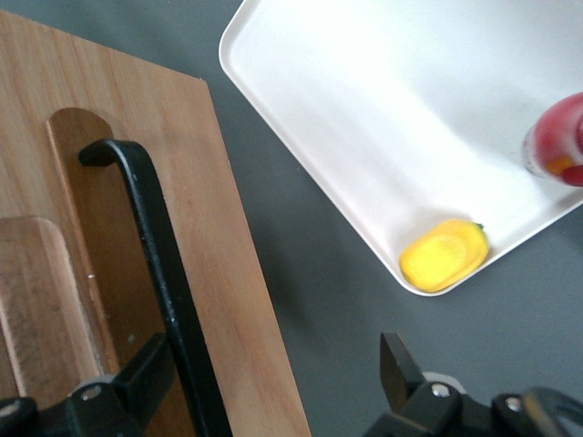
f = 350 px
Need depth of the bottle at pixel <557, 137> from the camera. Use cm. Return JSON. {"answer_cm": 19.5}
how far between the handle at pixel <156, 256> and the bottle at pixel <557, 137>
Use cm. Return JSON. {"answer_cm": 21.8}
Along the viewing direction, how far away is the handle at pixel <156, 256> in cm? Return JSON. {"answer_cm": 13.6}
